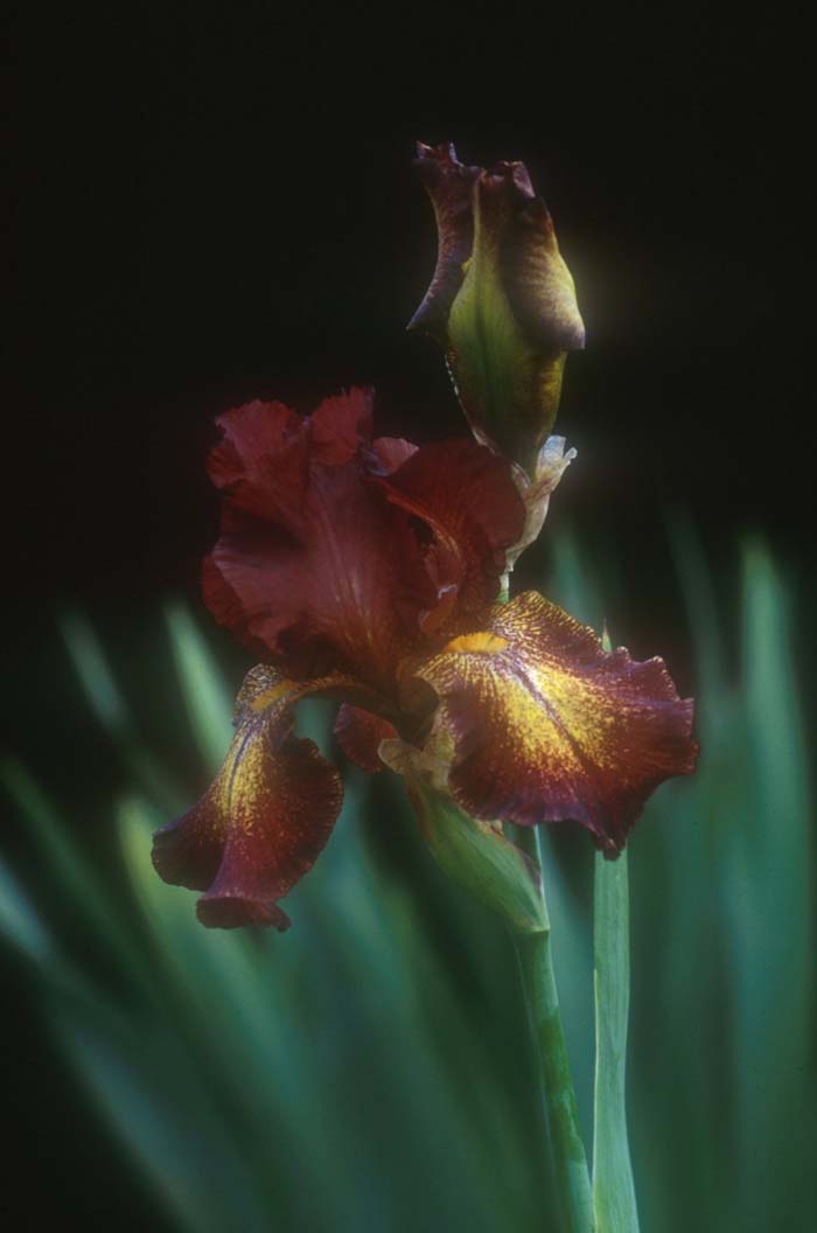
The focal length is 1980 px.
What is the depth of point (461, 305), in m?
0.479
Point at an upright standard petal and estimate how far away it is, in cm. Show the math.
Location: (353, 540)
Edges: (222, 529), (515, 542)
Size in the image = √((515 − 222)² + (542 − 529)²) = 293 px
Actual size ≈ 7.0 cm
Distance = focal length × actual size ÷ size in the image = 1980 × 7.0 ÷ 293 = 47.3 cm
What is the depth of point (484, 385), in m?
0.482
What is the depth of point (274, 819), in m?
0.480
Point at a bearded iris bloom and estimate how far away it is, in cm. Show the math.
Location: (398, 656)
Edges: (210, 471), (620, 849)
Size in the image = √((620 − 210)² + (849 − 471)²) = 558 px
Actual size ≈ 13.3 cm
Distance = focal length × actual size ÷ size in the image = 1980 × 13.3 ÷ 558 = 47.2 cm
